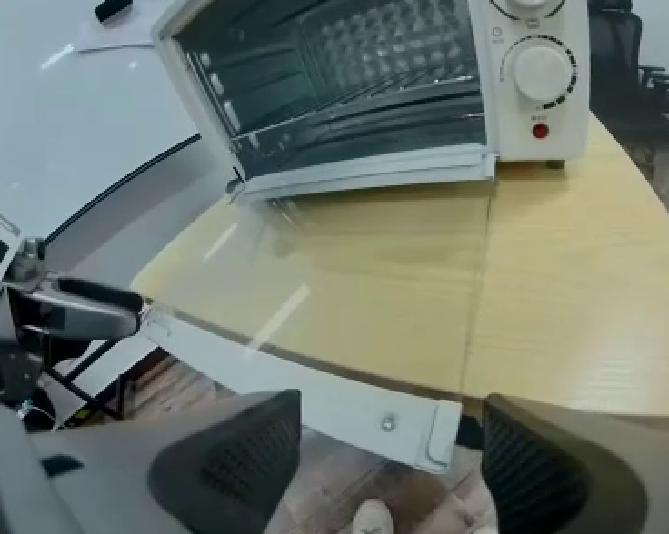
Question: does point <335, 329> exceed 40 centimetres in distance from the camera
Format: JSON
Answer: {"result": false}

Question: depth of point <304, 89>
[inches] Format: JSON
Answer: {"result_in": 17.7}

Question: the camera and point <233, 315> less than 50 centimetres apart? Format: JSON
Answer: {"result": true}

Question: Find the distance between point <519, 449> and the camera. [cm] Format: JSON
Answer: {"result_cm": 5.5}

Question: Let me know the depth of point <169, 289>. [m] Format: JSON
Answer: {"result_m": 0.310}

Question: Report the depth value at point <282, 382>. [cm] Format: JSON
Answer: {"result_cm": 15.8}

